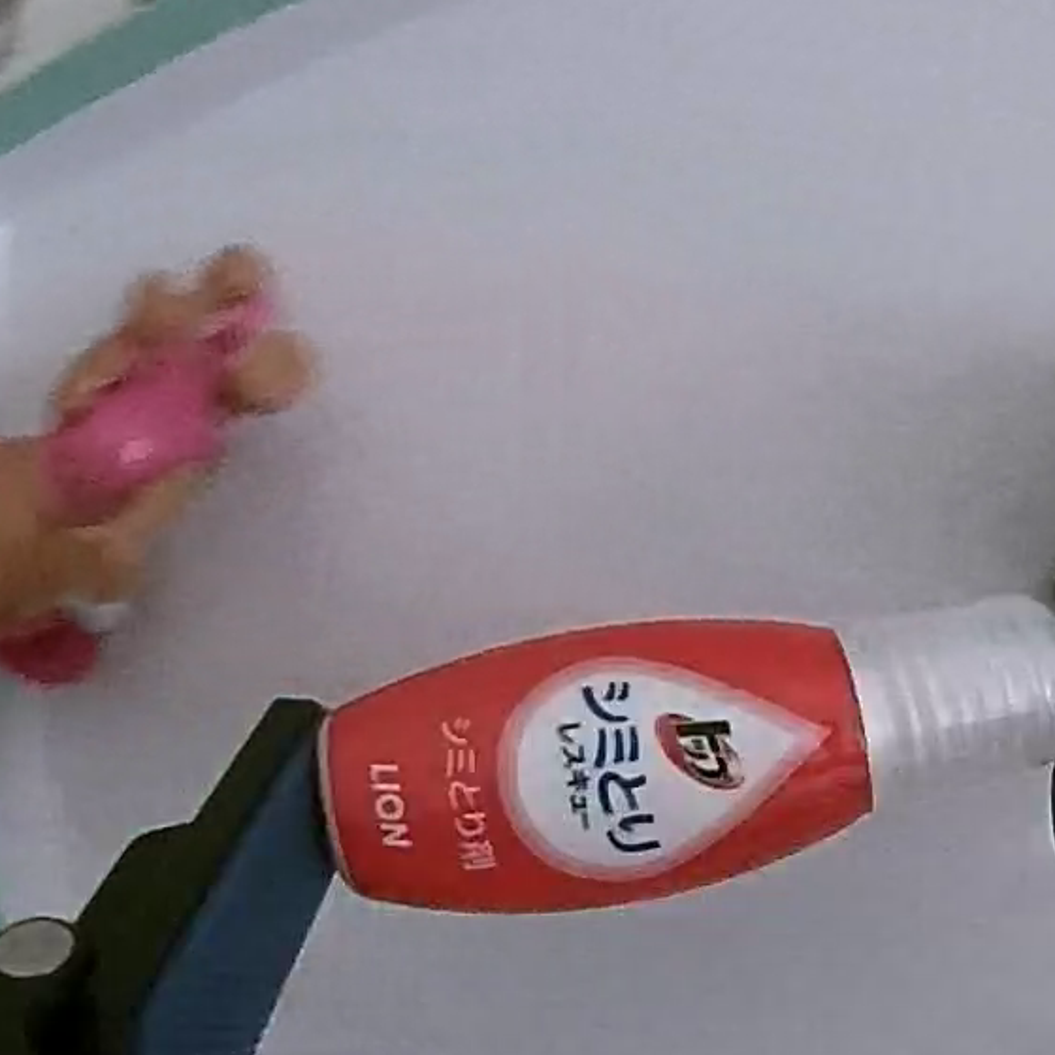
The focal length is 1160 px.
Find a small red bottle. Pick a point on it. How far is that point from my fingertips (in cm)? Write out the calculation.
Where the fingertips would meet: at (700, 724), depth ≈ 12.9 cm
Small red bottle: at (611, 765), depth ≈ 10.2 cm
Ahead = object depth - fingertip depth = 10.2 - 12.9 = -2.7 cm
Right of the fingertips ≈ -0.8 cm
Down from the fingertips ≈ -0.4 cm
Total distance = sqrt(ahead^2 + right^2 + down^2) = sqrt((-2.7)^2 + (-0.8)^2 + (-0.4)^2) = 2.8 cm
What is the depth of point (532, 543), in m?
0.17
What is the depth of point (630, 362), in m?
0.17
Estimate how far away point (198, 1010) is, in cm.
7.5
